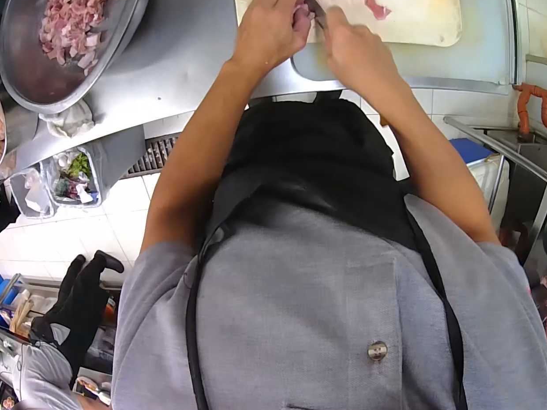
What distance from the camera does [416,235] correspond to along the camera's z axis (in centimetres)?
20.0

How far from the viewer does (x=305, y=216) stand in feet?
0.74

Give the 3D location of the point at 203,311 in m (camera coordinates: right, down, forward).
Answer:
(-0.050, 0.075, 0.178)

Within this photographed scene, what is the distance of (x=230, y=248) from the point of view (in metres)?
0.22

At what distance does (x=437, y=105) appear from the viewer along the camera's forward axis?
1.17 metres

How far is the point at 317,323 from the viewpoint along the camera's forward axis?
0.16m

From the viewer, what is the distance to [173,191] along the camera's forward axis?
0.957 ft

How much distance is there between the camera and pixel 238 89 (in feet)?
1.01

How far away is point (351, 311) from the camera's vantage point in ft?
0.51

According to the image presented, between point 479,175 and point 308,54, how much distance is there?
1065mm

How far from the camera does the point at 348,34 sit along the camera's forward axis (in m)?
0.26

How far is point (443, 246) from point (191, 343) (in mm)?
216

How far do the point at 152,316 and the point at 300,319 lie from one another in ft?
0.41

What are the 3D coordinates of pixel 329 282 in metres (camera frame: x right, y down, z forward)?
(0.037, 0.052, 0.173)

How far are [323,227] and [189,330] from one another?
0.13m

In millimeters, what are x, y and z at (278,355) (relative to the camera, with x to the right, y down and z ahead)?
(1, 93, 149)
